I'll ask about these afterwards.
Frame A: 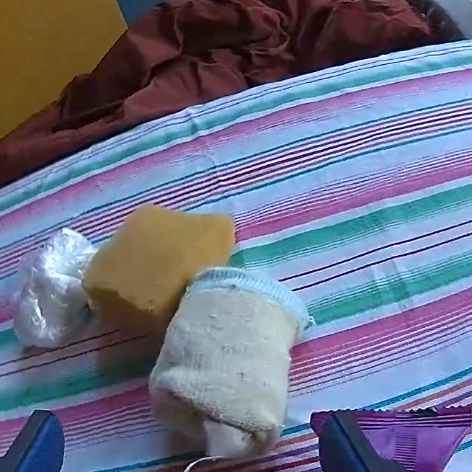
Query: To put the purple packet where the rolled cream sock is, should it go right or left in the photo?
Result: left
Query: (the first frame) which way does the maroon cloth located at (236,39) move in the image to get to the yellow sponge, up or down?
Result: down
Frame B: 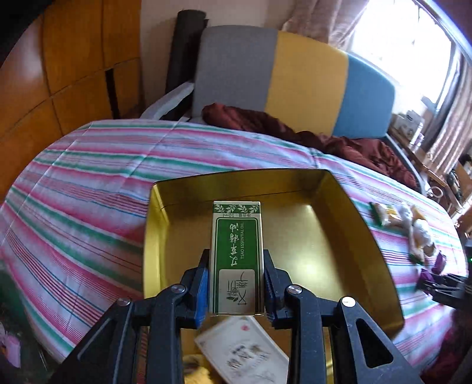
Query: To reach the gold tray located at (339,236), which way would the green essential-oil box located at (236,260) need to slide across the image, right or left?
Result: right
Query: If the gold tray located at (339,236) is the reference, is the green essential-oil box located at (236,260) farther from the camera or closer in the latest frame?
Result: closer
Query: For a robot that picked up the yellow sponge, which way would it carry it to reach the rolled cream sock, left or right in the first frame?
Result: right
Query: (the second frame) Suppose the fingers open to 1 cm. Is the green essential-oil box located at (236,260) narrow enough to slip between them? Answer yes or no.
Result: No.
